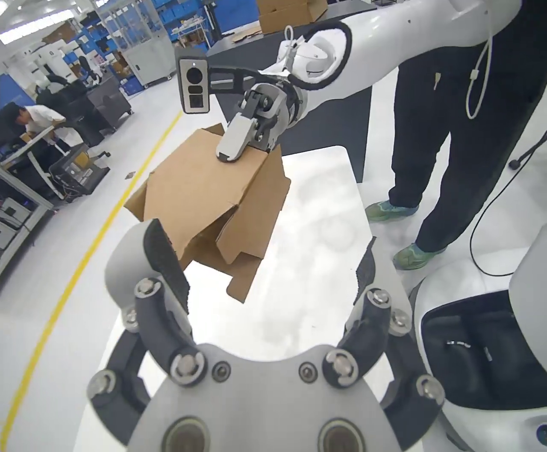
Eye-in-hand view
Would you say the carton located at (x=204, y=197) lies more than 300 mm from where the camera is? True or false?
Answer:
False.
Would you say the spot at pixel (x=77, y=25) lies more than 9000 mm from where the camera is? True or false?
Answer:
False.
Would you say the spot at pixel (x=337, y=114) lies more than 2000 mm from where the camera is? True or false?
Answer:
False.
Would you say the spot at pixel (x=156, y=244) lies more than 60 mm from where the camera is? True or false?
Answer:
True.
Would you say the spot at pixel (x=297, y=129) lies more than 540 mm from where the camera is? True or false?
Answer:
True.
Would you say the spot at pixel (x=206, y=17) lies more than 9000 mm from where the camera is? True or false?
Answer:
False.
